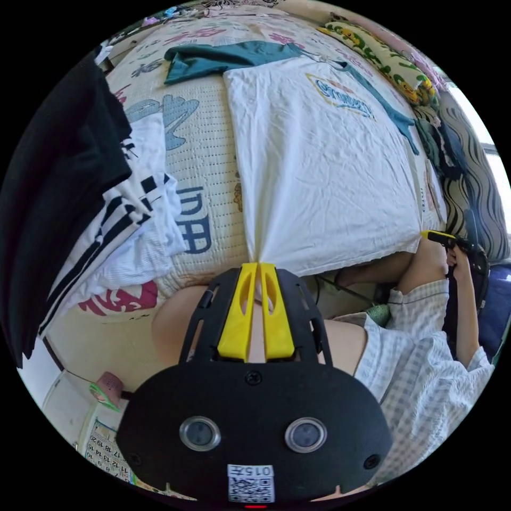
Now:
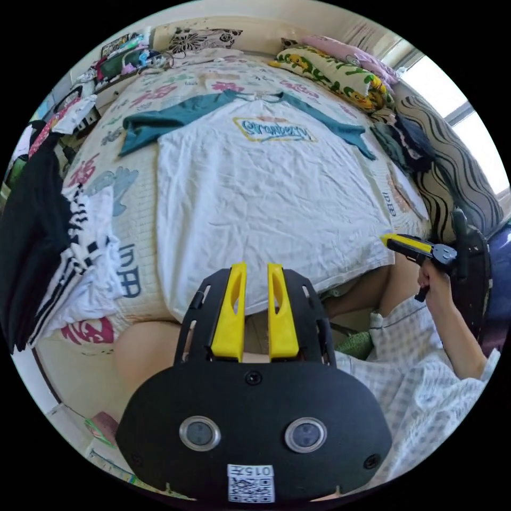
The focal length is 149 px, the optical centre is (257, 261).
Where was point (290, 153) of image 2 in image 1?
[361, 128]
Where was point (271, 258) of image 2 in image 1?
[346, 228]
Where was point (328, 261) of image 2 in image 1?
[378, 238]
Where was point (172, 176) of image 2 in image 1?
[251, 115]
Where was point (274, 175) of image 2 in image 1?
[350, 146]
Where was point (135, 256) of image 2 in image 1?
[204, 203]
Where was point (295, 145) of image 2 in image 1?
[364, 121]
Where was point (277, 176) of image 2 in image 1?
[352, 148]
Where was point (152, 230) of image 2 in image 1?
[228, 173]
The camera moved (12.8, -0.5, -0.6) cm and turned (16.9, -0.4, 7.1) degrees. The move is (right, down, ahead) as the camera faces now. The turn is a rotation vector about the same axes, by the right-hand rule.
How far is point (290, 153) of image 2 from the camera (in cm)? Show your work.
Same point in image 1: (361, 128)
Lens distortion: too large to triangulate
Depth ≈ 30.0 cm
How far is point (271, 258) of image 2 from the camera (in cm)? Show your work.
Same point in image 1: (346, 228)
Lens distortion: too large to triangulate
Depth ≈ 24.8 cm
